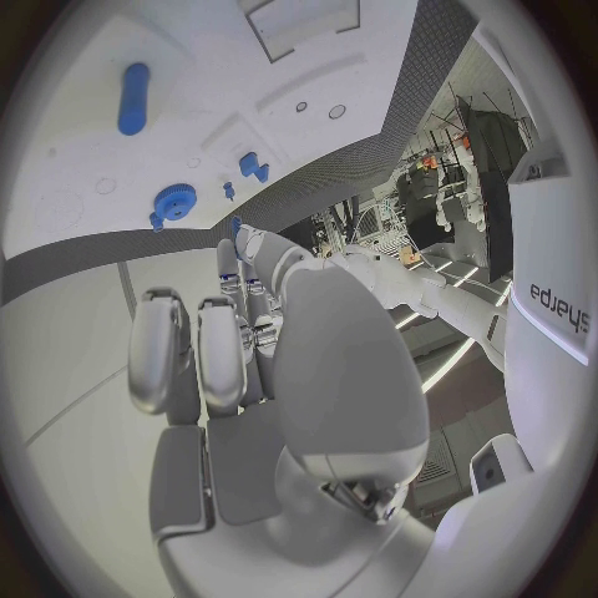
Camera distance of the surface at 202,185?
19.0 centimetres from the camera.

Which is further into the scene, the surface at 349,232 or the surface at 254,222?
The surface at 349,232 is deeper.

Depth to the surface at 278,110, please.
Close to 12.5 centimetres.

